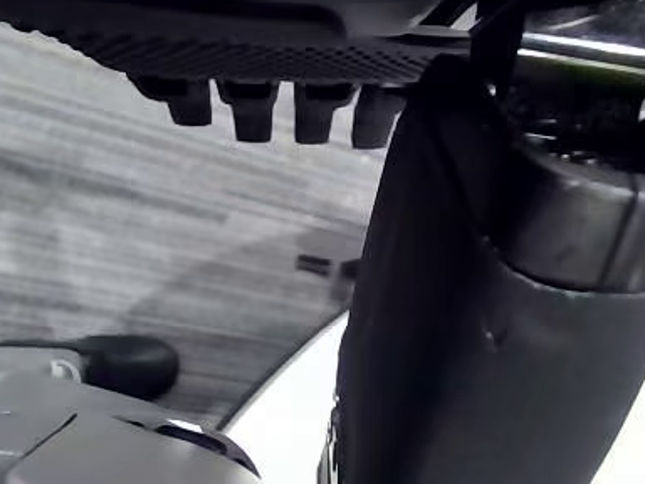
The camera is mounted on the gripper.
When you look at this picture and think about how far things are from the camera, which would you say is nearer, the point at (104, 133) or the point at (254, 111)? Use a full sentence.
Looking at the point at (104, 133) and the point at (254, 111), the camera sits closer to the point at (254, 111).
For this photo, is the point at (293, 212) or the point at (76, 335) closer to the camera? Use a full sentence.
Looking at the point at (293, 212) and the point at (76, 335), what sits nearer the lens is the point at (76, 335).
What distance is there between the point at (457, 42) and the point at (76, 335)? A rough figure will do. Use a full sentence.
A straight line from the point at (457, 42) to the point at (76, 335) would be 629 millimetres long.
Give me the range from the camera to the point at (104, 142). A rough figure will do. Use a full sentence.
Measured from the camera, the point at (104, 142) is 622 millimetres away.
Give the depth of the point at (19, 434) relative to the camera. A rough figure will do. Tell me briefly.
The point at (19, 434) is at a depth of 115 millimetres.
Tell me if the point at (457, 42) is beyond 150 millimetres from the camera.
no
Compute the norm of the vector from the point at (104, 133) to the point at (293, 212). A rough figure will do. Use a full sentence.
The distance separating the point at (104, 133) and the point at (293, 212) is roughly 265 millimetres.
